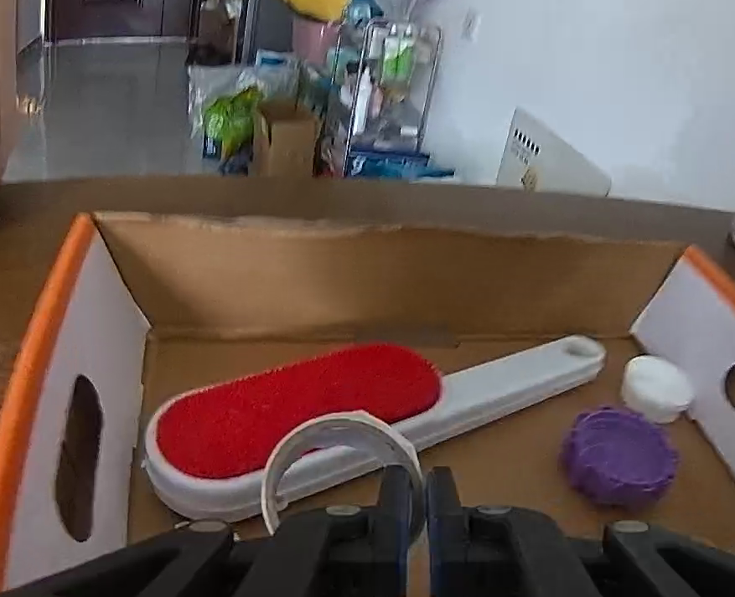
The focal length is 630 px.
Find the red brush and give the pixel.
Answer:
(297, 419)

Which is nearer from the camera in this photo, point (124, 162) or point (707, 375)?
point (707, 375)

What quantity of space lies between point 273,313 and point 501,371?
0.380 ft

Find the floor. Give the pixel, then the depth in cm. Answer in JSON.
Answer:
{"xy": [110, 112], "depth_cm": 286.8}

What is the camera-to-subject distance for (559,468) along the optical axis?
271 mm

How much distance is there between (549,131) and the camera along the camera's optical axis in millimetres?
1332

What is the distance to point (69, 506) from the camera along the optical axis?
0.173m

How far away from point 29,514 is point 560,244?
0.279m

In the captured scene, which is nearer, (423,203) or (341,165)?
(423,203)

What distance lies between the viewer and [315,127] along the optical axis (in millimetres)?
2140

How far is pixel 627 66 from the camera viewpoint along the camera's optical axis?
108.0 cm

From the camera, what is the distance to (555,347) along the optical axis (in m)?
0.322

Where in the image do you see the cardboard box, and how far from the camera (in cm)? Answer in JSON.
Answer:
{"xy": [121, 306], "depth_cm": 27.3}

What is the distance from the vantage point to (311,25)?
8.077 feet

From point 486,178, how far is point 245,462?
59.25 inches

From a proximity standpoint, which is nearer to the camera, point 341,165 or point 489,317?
point 489,317

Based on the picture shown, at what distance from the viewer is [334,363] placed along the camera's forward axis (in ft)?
0.880

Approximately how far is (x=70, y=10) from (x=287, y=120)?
2856 millimetres

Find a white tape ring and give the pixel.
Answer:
[339,449]

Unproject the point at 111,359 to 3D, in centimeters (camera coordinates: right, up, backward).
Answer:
(-10.7, -2.4, -24.5)

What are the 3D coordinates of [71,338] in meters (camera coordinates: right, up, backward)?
(-0.109, -0.014, -0.213)
